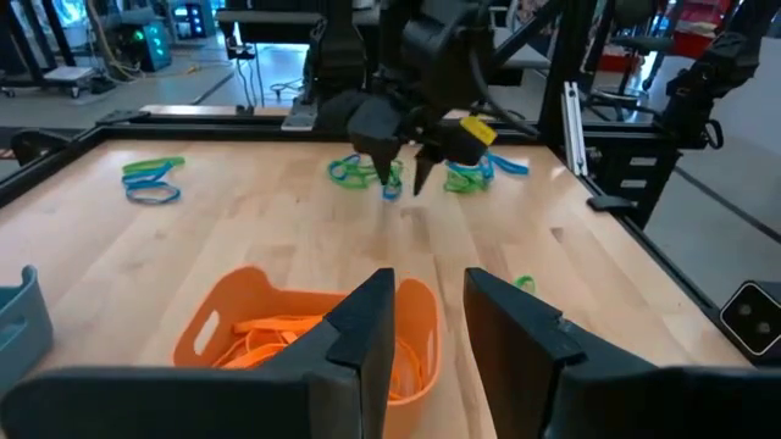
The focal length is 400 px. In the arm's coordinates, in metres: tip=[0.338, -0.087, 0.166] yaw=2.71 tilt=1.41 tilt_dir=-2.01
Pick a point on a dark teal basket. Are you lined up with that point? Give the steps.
Dark teal basket: at (26, 322)
Spot straight below the gripper: below the image
Gap right in the image ≈ -0.253 m
Gap up in the image ≈ 0.109 m
Image right, in the arm's axes = (cos(yaw), sin(yaw)) = (cos(2.71), sin(2.71)) = (-0.908, 0.418)
Image up, in the arm's axes = (-sin(yaw), cos(yaw)) = (-0.418, -0.908)
Move = gap right × image right + gap up × image up = -0.253 × (-0.908, 0.418) + 0.109 × (-0.418, -0.908) = (0.184, -0.205) m
Target = tip + move = (0.338, -0.087) + (0.184, -0.205) = (0.522, -0.292) m
Distance to move = √(0.184² + (-0.205)²) = 0.275 m
Lined up (within 0.02 m)? 0.275 ≥ 0.02, so no
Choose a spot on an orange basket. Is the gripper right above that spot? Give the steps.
Orange basket: at (245, 299)
Spot straight below the gripper: below the image
Gap right in the image ≈ -0.115 m
Gap up in the image ≈ 0.140 m
Image right, in the arm's axes = (cos(yaw), sin(yaw)) = (cos(2.71), sin(2.71)) = (-0.908, 0.418)
Image up, in the arm's axes = (-sin(yaw), cos(yaw)) = (-0.418, -0.908)
Move = gap right × image right + gap up × image up = -0.115 × (-0.908, 0.418) + 0.140 × (-0.418, -0.908) = (0.046, -0.175) m
Target = tip + move = (0.338, -0.087) + (0.046, -0.175) = (0.384, -0.262) m
Distance to move = √(0.046² + (-0.175)²) = 0.181 m
Lined up (within 0.02 m)? 0.181 ≥ 0.02, so no
